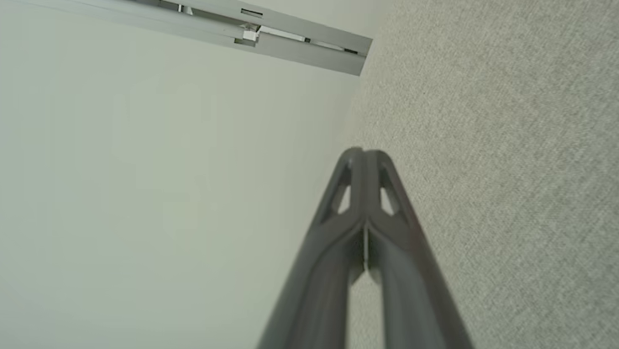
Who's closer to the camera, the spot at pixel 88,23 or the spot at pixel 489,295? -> The spot at pixel 489,295.
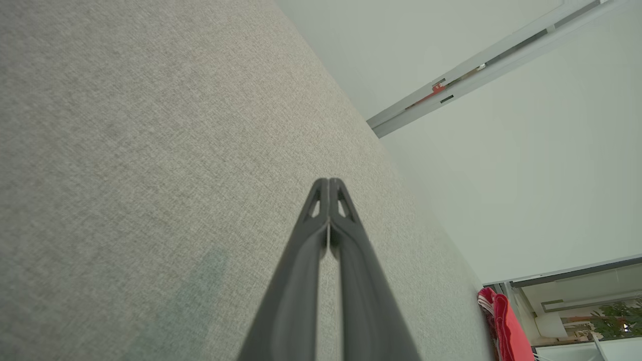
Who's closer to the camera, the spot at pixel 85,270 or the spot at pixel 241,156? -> The spot at pixel 85,270.
